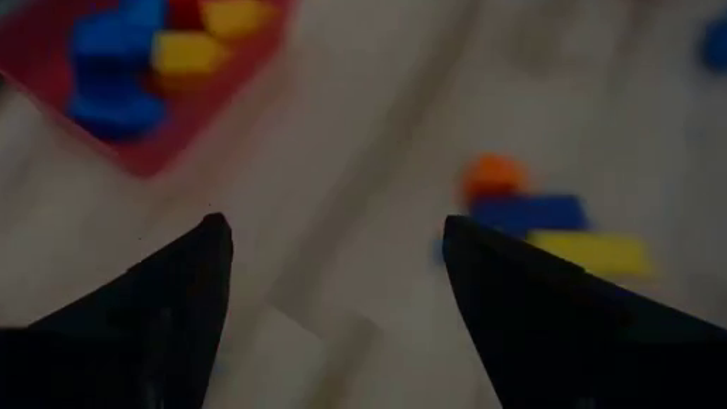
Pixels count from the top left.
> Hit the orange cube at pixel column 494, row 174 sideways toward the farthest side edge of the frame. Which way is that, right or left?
left
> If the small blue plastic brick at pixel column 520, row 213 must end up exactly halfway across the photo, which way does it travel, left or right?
left
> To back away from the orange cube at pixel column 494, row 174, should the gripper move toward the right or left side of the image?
left
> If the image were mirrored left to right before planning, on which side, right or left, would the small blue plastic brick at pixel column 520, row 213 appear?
left
